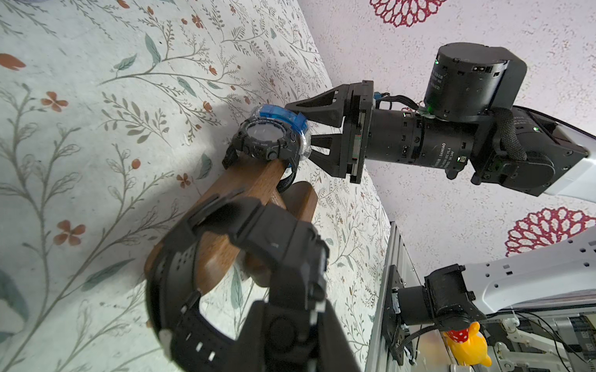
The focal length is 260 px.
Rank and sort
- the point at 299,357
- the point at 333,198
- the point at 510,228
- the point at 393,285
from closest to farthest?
the point at 299,357 < the point at 333,198 < the point at 393,285 < the point at 510,228

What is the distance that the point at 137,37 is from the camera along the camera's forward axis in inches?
7.99

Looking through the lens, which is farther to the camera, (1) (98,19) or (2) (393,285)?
(2) (393,285)

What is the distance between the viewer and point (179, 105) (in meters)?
0.219

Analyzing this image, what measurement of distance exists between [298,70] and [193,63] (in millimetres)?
291

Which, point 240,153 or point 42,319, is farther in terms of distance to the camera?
point 240,153

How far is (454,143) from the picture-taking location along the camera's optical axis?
0.256 metres

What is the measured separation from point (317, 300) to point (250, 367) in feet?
0.074

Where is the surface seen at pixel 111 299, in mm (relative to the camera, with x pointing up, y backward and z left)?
(-57, -147, 102)

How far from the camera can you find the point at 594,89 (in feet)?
1.890

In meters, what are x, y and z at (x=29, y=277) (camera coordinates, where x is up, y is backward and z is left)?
(-0.039, -0.123, 0.124)

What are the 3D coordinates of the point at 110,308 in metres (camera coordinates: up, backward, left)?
(-0.061, -0.146, 0.101)

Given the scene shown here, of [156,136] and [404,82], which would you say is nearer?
[156,136]

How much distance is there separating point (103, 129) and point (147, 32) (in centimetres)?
10.0

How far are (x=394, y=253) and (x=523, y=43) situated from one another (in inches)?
22.17

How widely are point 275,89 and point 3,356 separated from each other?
34.4 cm

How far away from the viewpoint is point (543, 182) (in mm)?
250

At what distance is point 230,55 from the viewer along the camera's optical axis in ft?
0.997

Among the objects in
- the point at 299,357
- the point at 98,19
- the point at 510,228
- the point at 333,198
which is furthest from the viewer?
the point at 510,228

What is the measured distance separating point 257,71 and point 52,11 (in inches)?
8.58

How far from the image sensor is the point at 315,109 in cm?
26.3

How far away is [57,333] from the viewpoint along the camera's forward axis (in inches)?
4.97

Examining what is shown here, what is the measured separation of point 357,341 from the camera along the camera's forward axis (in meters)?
0.380
